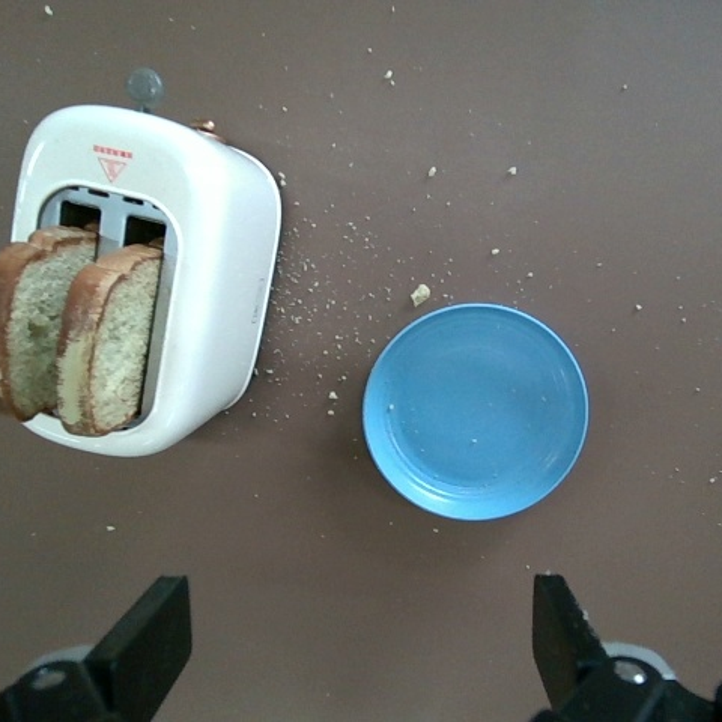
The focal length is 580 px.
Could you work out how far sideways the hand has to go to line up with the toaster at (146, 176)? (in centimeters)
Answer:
14.2 centimeters left
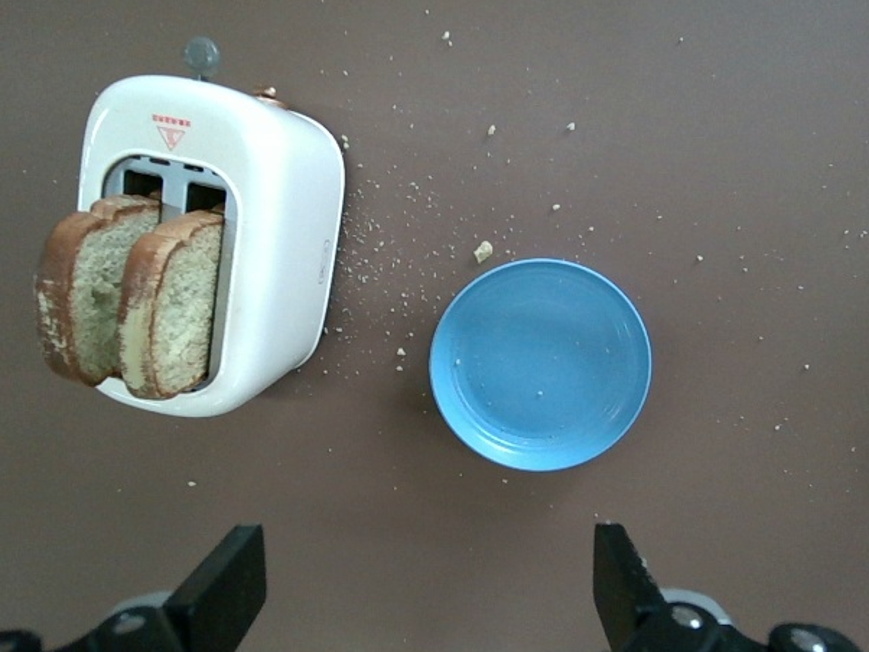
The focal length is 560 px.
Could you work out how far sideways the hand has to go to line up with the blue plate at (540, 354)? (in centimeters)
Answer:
7.8 centimeters right
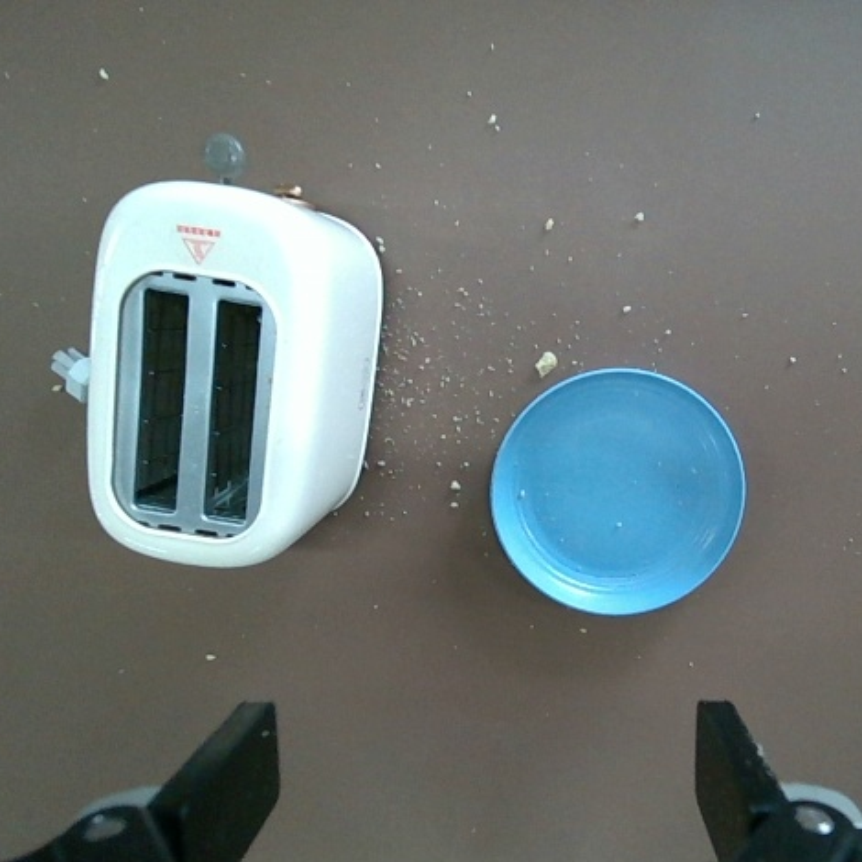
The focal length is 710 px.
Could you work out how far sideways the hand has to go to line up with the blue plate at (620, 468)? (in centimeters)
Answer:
7.8 centimeters right
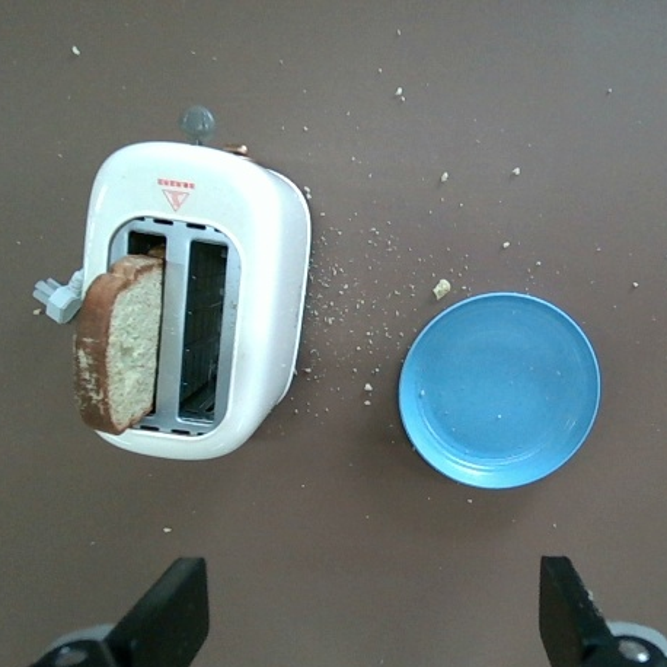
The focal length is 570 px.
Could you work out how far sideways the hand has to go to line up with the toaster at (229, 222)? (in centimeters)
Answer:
11.0 centimeters left
